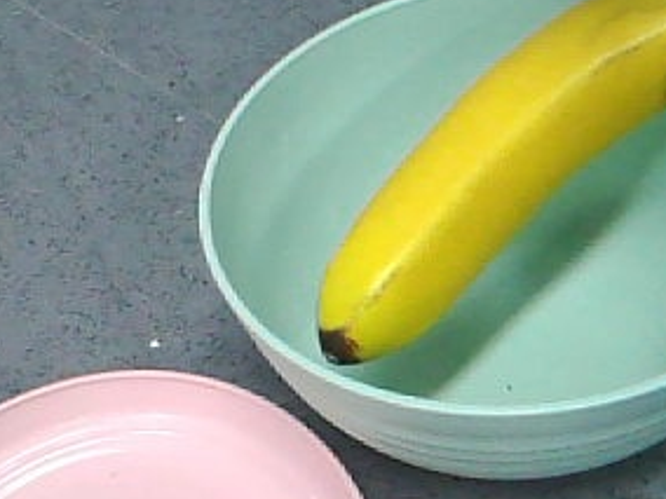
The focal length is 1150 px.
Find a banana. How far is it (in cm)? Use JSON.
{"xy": [592, 73], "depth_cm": 33.3}
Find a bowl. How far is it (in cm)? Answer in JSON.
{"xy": [660, 272], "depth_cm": 41.6}
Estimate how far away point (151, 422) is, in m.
0.43
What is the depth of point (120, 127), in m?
0.57
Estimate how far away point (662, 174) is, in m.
0.42
